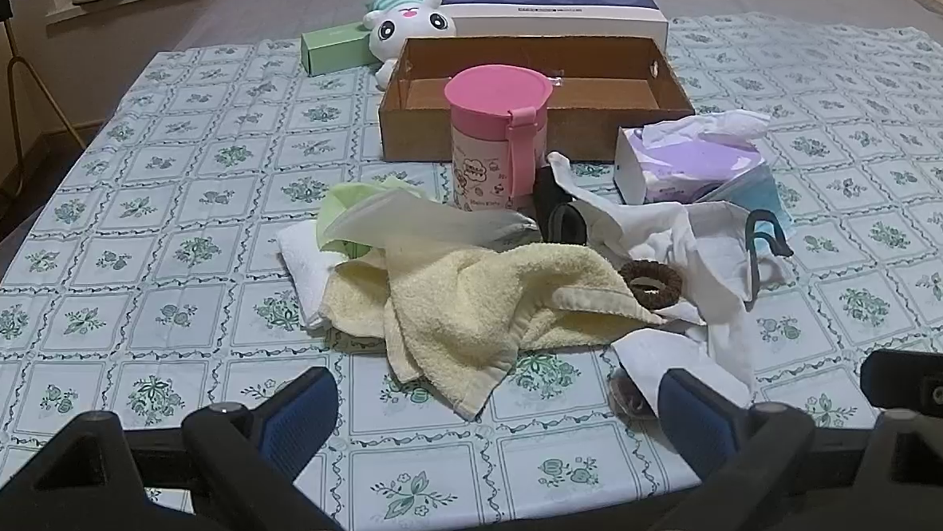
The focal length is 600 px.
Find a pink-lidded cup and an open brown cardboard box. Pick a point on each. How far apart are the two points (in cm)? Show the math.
Pink-lidded cup: pixel (493, 142), depth ~ 48.8 cm
Open brown cardboard box: pixel (601, 131), depth ~ 61.7 cm
Difference in the image plane ~ 11.7 cm
Depth difference = 61.7 - 48.8 = 12.9 cm
Distance = sqrt(difference in the image plane**2 + depth difference**2) = sqrt(11.7**2 + 12.9**2) = 17.4 cm
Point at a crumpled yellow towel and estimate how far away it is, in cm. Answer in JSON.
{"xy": [481, 310], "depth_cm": 41.8}
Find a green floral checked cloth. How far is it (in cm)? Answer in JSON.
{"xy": [194, 174], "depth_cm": 62.9}
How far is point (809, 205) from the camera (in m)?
0.58
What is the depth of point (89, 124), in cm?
164.2
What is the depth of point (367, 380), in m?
0.43
